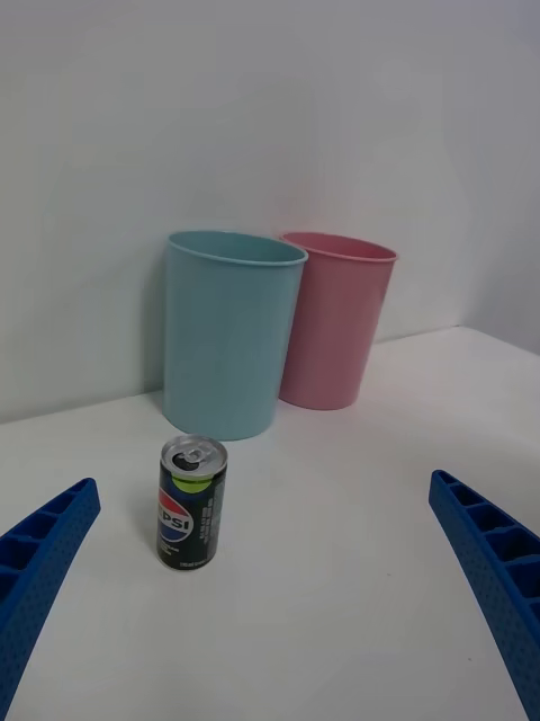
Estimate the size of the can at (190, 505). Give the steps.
True size ≈ 11.0 cm
Edges: (187, 568), (195, 435)
Size in pixels = sqrt((195 - 187)^2 + (568 - 435)^2) = 133 px
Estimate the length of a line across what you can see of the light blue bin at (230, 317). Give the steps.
True size ≈ 14.5 cm
Edges: (166, 327), (287, 345)
Size in pixels = sqrt((287 - 166)^2 + (345 - 327)^2) = 122 px
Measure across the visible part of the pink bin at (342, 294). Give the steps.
True size ≈ 26.6 cm
Edges: (337, 408), (339, 236)
Size in pixels = sqrt((339 - 337)^2 + (408 - 236)^2) = 172 px
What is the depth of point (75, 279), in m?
0.50
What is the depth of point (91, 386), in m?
0.57
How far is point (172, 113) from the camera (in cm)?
48.9
